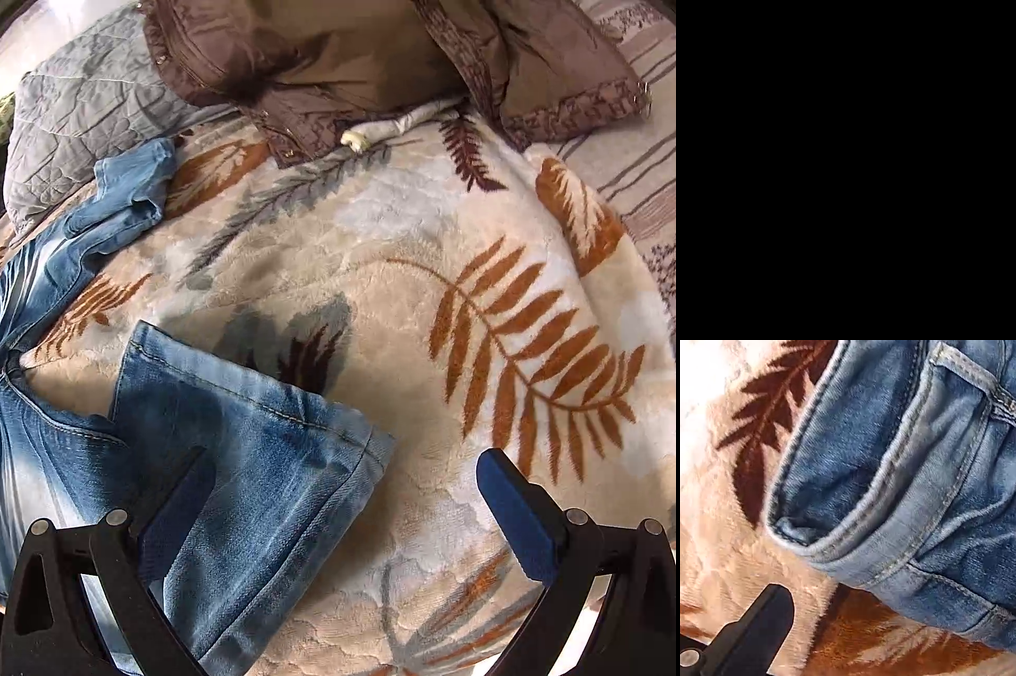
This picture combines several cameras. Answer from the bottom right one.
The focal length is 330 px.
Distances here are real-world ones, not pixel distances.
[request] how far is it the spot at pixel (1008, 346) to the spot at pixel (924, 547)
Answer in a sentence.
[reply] Taking depth into account, the spot at pixel (1008, 346) and the spot at pixel (924, 547) are 0.129 m apart.
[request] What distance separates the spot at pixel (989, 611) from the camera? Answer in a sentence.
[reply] The camera is separated from the spot at pixel (989, 611) by 0.133 m.
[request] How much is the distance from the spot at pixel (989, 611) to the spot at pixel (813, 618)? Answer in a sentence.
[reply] The distance of the spot at pixel (989, 611) from the spot at pixel (813, 618) is about 0.079 m.
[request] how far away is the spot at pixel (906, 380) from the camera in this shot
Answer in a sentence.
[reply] The estimated depth of the spot at pixel (906, 380) from the camera is 0.141 m.
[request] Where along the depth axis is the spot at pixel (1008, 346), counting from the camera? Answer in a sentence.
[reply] Relative to the camera, the spot at pixel (1008, 346) sits at a depth of 0.160 m.
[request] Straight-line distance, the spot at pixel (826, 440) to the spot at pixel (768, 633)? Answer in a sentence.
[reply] Measured point to point, the spot at pixel (826, 440) and the spot at pixel (768, 633) are 0.075 m apart.
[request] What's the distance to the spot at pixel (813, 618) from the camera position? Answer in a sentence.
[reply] From the look of it, the spot at pixel (813, 618) is 0.145 m from the camera.
